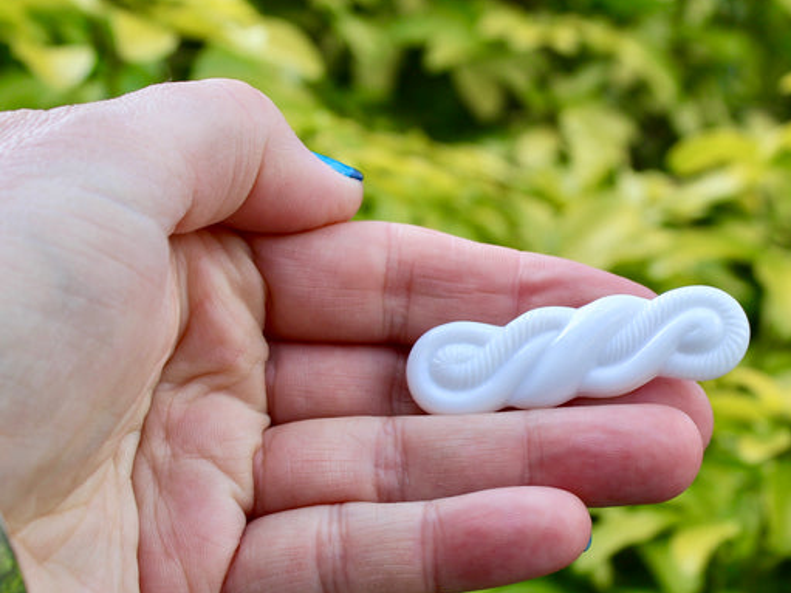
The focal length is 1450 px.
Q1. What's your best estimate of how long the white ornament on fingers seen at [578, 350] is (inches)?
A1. about 2.3 inches

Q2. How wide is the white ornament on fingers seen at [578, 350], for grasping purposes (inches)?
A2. about 0.6 inches

